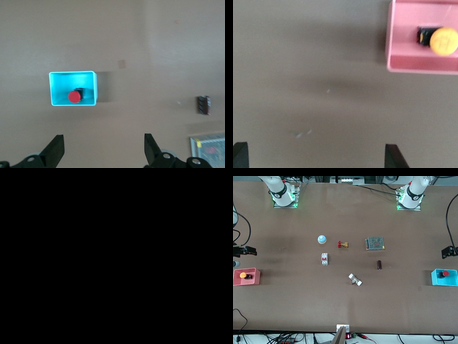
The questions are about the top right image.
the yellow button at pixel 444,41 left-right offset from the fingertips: 0.163 m right
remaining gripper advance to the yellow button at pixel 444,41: 0.160 m
